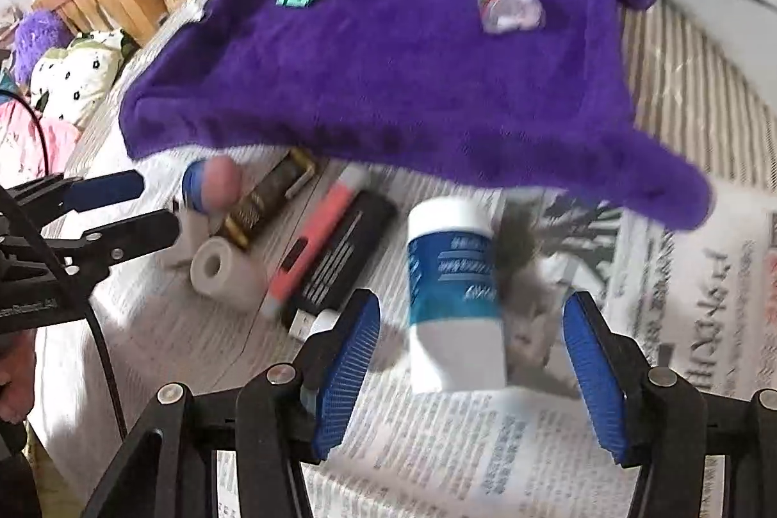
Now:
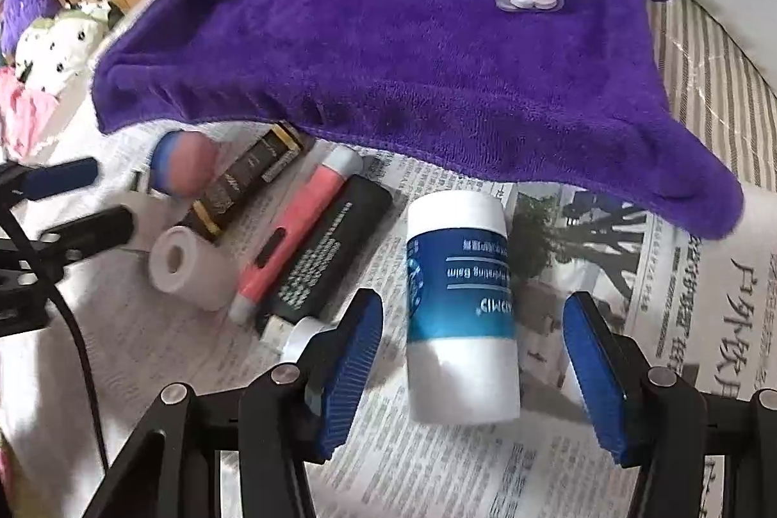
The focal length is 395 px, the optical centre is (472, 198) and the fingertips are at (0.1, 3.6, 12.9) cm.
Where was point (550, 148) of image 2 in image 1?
[531, 160]
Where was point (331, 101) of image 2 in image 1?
[339, 126]
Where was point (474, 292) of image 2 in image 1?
[461, 282]
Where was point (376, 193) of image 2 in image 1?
[383, 204]
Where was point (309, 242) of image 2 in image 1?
[327, 248]
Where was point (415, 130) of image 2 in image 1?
[413, 149]
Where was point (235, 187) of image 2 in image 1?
[261, 205]
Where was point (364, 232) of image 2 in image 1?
[374, 237]
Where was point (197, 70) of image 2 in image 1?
[217, 101]
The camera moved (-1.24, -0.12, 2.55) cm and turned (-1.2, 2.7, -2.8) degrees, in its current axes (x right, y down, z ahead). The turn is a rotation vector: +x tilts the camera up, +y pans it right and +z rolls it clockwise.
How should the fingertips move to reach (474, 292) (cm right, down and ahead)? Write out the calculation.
In image 1: (461, 282)
Lens distortion: small
With the camera's turn undone = (461, 282) rotated by (1.2, -2.7, 2.8) degrees = (439, 273)
Shift in x = 439 - 474 = -35 px
Pixels from centre = 439 - 472 = -33 px
Depth = (focal length * move right - pixels from centre * move ahead) / shift = (395 * (-1.24) - (-33) * 2.55) / (-35) = (-489.8 - (-84.15)) / (-35) = -405.65 / (-35) = 11.6 cm
Right of the camera = (x - centre x) * depth / focal length = (474 - 472) * 11.6 / 395 = 0.1 cm
Down from the camera = (y - centre y) * depth / focal length = (292 - 198) * 11.6 / 395 = 2.8 cm
Offset = (right, down, depth) - fingertips = (0.1, 2.8, 11.6) - (0.1, 3.6, 12.9) = (0.0, -0.8, -1.3) cm
Between the fingers? maybe
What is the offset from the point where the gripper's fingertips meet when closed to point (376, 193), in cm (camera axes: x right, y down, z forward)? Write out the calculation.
In image 1: (383, 204)
Lens distortion: small
With the camera's turn undone = (383, 204) rotated by (1.2, -2.7, 2.8) degrees = (363, 191)
Shift in x = 363 - 376 = -13 px
Pixels from centre = 363 - 472 = -109 px
Depth = (focal length * move right - pixels from centre * move ahead) / shift = (395 * (-1.24) - (-109) * 2.55) / (-13) = (-489.8 - (-277.95)) / (-13) = -211.85 / (-13) = 16.3 cm
Right of the camera = (x - centre x) * depth / focal length = (376 - 472) * 16.3 / 395 = -4.0 cm
Down from the camera = (y - centre y) * depth / focal length = (193 - 198) * 16.3 / 395 = -0.2 cm
Offset = (right, down, depth) - fingertips = (-4.0, -0.2, 16.3) - (0.1, 3.6, 12.9) = (-4.1, -3.8, 3.4) cm
Between the fingers? no
